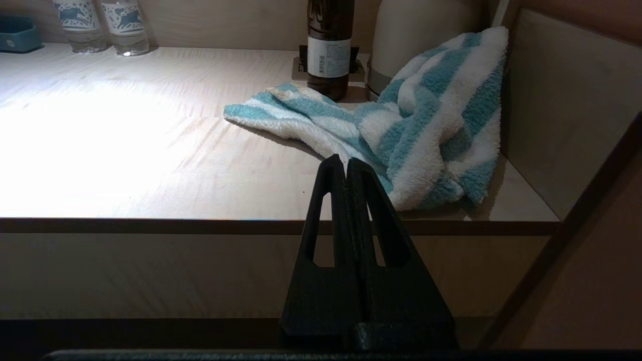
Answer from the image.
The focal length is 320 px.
Next, the distance between the surface at x=171, y=163 and the surface at x=112, y=132. Answer: 11.5 centimetres
Depth of the surface at x=171, y=163 from the viewer? Answer: 35.7 centimetres
What is the distance between the camera and the surface at x=641, y=208? Answer: 25.6 centimetres
So how far away from us is the surface at x=419, y=49 in this picture? Answer: 41.5 centimetres
What's the camera depth reading for the surface at x=560, y=212? Answer: 30.8 centimetres
Can you tell me which is farther away, the surface at x=112, y=132 or the surface at x=131, y=178? Answer: The surface at x=112, y=132
